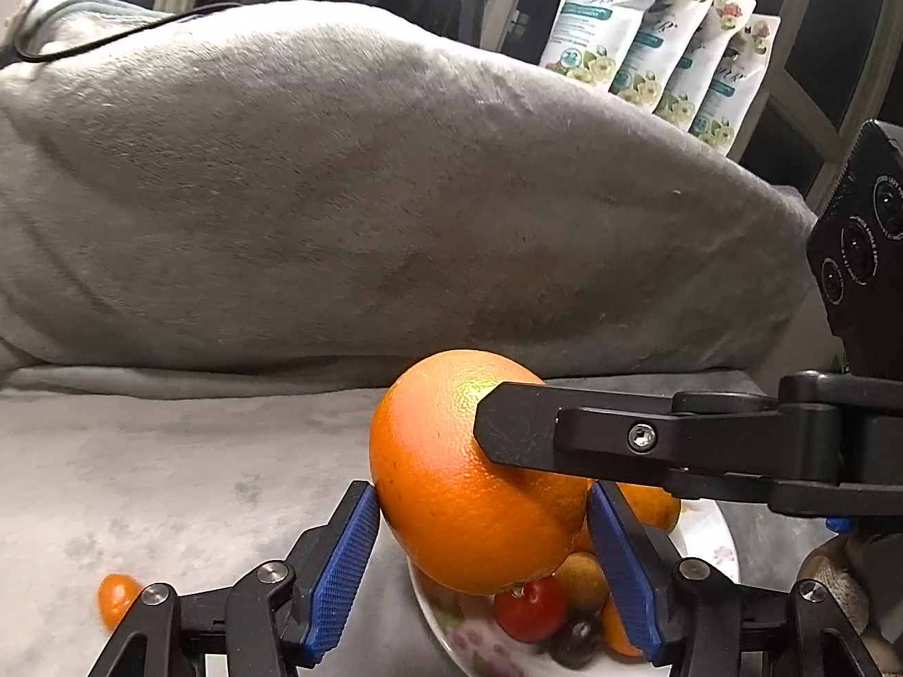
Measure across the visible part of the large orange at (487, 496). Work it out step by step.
True size ≈ 7.0 cm
Edge pixels: (421, 361), (528, 580)
Apparent size = √((528 − 421)² + (580 − 361)²) = 244 px
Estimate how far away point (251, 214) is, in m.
0.150
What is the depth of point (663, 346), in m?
0.331
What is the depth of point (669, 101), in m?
0.365
